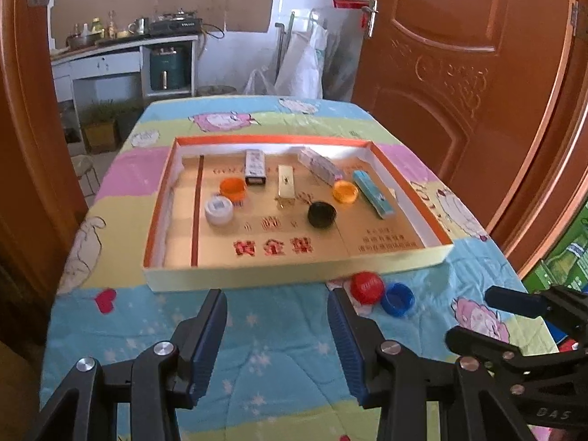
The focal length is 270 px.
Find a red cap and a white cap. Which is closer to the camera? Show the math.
Red cap: pixel (366, 286), depth ≈ 22.6 cm
White cap: pixel (218, 208), depth ≈ 27.1 cm
Comparison: 22.6 < 27.1
Answer: red cap
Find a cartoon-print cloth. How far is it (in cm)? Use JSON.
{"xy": [277, 420], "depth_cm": 14.9}
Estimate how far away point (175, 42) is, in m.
1.29
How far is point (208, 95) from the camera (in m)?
1.69
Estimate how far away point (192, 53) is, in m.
1.32
